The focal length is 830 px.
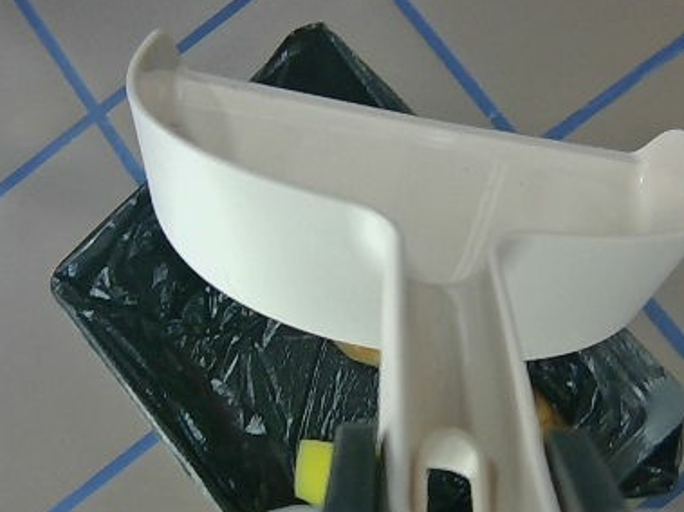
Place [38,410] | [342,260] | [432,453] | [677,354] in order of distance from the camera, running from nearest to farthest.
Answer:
[432,453]
[342,260]
[677,354]
[38,410]

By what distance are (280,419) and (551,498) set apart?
44.3cm

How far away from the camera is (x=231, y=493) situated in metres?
0.526

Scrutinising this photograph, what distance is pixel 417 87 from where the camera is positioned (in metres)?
0.630

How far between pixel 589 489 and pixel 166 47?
210 mm

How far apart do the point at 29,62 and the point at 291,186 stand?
0.583m

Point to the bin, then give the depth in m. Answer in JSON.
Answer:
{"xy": [157, 329], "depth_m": 0.569}

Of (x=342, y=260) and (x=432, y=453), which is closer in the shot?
(x=432, y=453)

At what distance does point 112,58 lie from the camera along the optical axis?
68.7 centimetres

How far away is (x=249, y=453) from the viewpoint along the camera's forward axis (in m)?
0.555

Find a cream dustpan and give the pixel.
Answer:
[406, 235]

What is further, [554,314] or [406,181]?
[406,181]

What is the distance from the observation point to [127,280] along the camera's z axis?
557 millimetres

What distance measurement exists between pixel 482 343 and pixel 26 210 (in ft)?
1.895

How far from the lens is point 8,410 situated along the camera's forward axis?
638mm

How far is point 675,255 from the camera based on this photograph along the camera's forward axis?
223 mm

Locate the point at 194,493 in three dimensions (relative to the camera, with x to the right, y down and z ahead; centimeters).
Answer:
(-10.5, 16.8, 59.0)

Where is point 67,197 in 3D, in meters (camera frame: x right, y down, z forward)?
(-0.215, -0.045, 0.676)

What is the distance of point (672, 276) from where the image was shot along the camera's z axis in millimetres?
562
